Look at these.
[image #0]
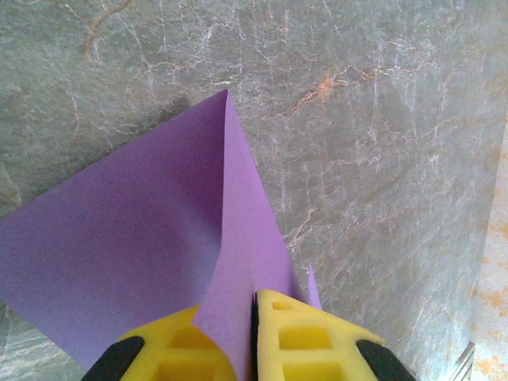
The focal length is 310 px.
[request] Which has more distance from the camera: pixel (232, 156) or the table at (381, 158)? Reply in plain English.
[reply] For the table at (381, 158) versus pixel (232, 156), the deeper object is the table at (381, 158).
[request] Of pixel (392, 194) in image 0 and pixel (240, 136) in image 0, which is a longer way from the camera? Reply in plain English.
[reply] Comparing how far pixel (392, 194) in image 0 and pixel (240, 136) in image 0 are from the camera, the farther is pixel (392, 194) in image 0.
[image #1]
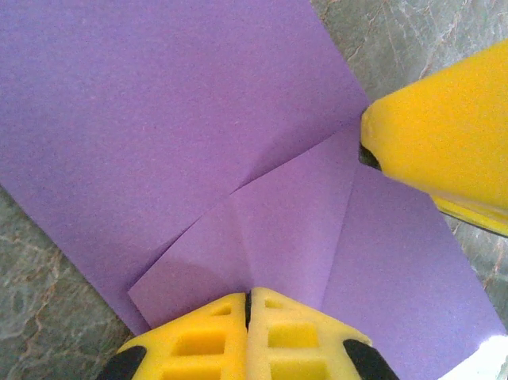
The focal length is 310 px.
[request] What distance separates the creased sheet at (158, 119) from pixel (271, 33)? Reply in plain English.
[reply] The actual distance between the creased sheet at (158, 119) and pixel (271, 33) is close to 47 mm.
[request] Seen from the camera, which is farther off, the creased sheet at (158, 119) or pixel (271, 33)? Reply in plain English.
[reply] Of the creased sheet at (158, 119) and pixel (271, 33), the more distant from the viewpoint is pixel (271, 33).
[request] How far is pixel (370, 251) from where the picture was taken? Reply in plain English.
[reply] As far as I can tell, pixel (370, 251) is 115 mm from the camera.
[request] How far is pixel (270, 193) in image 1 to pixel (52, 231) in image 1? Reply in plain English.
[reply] Between pixel (270, 193) in image 1 and pixel (52, 231) in image 1, the distance is 57 mm.
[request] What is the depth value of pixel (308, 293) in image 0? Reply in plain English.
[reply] The camera sees pixel (308, 293) in image 0 at a depth of 195 mm.
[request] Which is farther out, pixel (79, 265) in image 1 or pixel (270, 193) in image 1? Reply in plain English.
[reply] Of pixel (79, 265) in image 1 and pixel (270, 193) in image 1, the more distant from the viewpoint is pixel (270, 193) in image 1.
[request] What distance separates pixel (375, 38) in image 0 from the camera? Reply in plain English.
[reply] Pixel (375, 38) in image 0 has a depth from the camera of 210 mm.
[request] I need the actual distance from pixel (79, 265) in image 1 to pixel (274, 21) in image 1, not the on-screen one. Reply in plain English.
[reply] Pixel (79, 265) in image 1 and pixel (274, 21) in image 1 are 88 mm apart.
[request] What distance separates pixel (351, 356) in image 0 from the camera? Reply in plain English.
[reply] Pixel (351, 356) in image 0 is at a depth of 57 mm.
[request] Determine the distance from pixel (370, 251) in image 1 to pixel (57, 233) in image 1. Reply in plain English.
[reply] The segment joining pixel (370, 251) in image 1 and pixel (57, 233) in image 1 has a length of 99 mm.
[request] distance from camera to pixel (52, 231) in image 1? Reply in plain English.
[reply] The z-distance from the camera to pixel (52, 231) in image 1 is 65 mm.
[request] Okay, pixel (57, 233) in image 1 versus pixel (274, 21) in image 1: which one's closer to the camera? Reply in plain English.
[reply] Depth-wise, of pixel (57, 233) in image 1 and pixel (274, 21) in image 1, the nearer is pixel (57, 233) in image 1.
